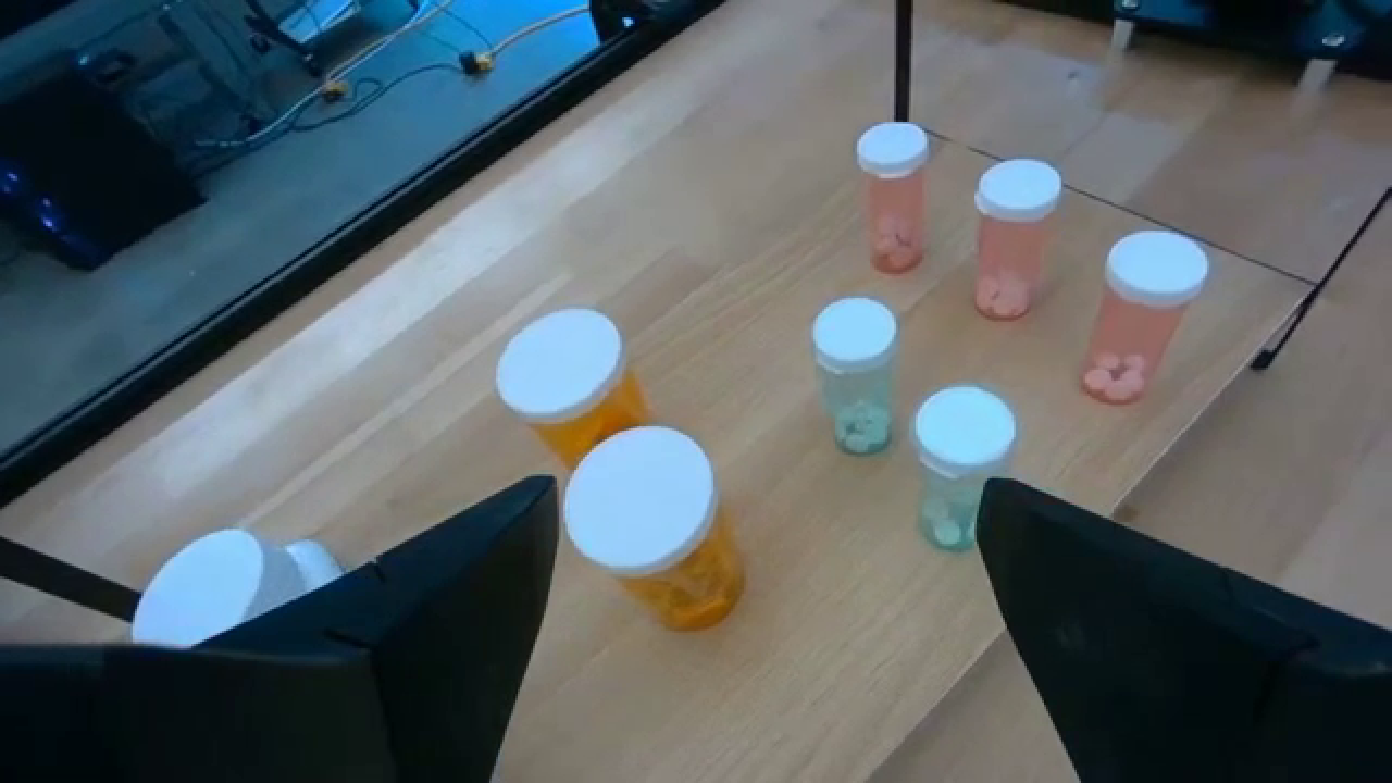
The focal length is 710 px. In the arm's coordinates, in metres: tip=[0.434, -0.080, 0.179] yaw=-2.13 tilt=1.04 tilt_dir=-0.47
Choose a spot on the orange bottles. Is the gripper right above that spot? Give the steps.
Orange bottles: at (655, 529)
Going straight down, the gripper lands at: (808, 740)
Offset right in the picture ≈ -0.034 m
Offset up in the picture ≈ 0.040 m
Picture right, in the arm's axes = (cos(yaw), sin(yaw)) = (cos(-2.13), sin(-2.13)) = (-0.531, -0.848)
Picture up, in the arm's axes = (-sin(yaw), cos(yaw)) = (0.848, -0.531)
Move = offset right · picture right + offset up · picture up = -0.034 · (-0.531, -0.848) + 0.040 · (0.848, -0.531) = (0.052, 0.008) m
New position = tip + move = (0.434, -0.080) + (0.052, 0.008) = (0.486, -0.072) m
Length of the move = √(0.052² + 0.008²) = 0.053 m
Lined up (within 0.02 m)? 0.053 ≥ 0.02, so no
